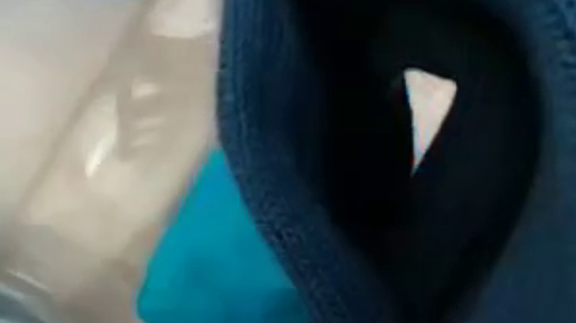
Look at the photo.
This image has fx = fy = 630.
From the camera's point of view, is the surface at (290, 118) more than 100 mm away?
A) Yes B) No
B
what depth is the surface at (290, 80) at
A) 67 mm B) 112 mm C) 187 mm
A
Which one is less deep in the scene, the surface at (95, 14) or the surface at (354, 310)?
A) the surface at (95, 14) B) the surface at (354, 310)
B
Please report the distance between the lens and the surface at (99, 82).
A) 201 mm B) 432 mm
A
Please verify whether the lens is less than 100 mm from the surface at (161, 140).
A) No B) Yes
A
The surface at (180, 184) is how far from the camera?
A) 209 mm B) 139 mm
A
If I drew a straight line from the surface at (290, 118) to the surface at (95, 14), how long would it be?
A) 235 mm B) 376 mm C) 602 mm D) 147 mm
D
